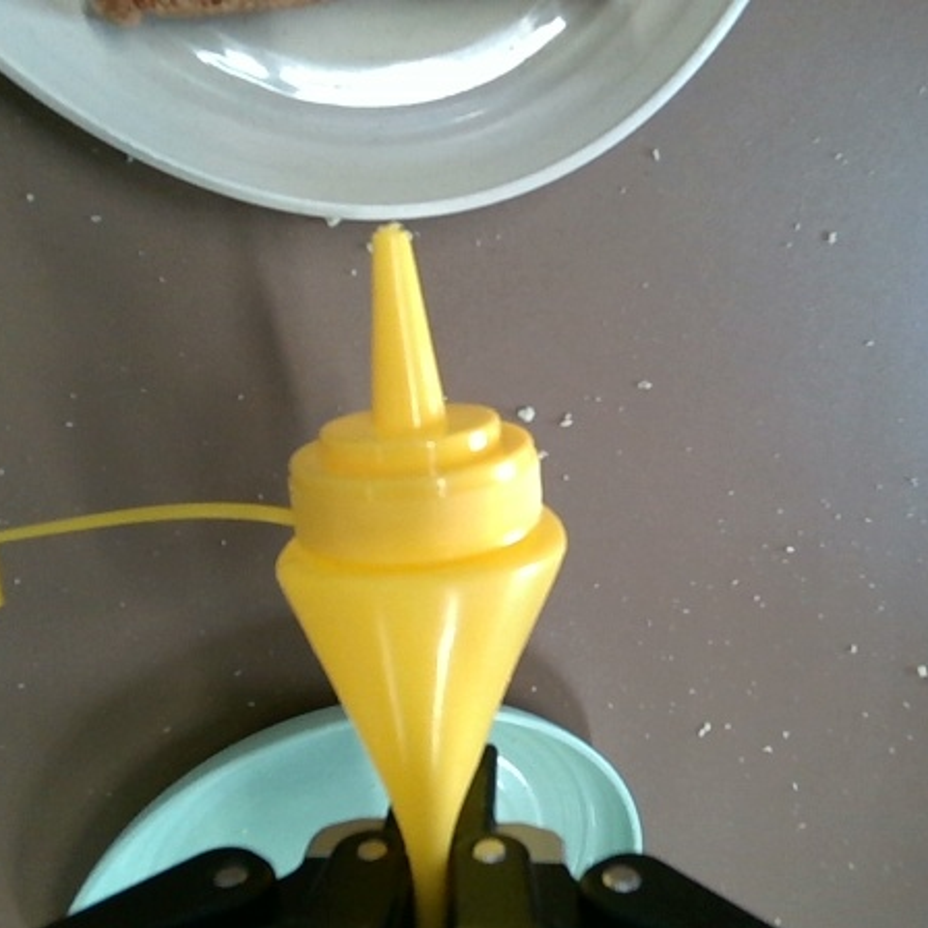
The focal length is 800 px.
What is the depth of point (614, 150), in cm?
21.1
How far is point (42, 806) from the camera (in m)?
0.24
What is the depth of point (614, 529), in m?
0.26
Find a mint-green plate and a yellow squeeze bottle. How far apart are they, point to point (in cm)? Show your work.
Mint-green plate: pixel (299, 777), depth ≈ 25.4 cm
Yellow squeeze bottle: pixel (417, 568), depth ≈ 11.8 cm
Difference in the image plane ≈ 9.5 cm
Depth difference = 25.4 − 11.8 = 13.6 cm
Straight-line distance = √(difference in the image plane² + depth difference²) = √(9.5² + 13.6²) = 16.6 cm
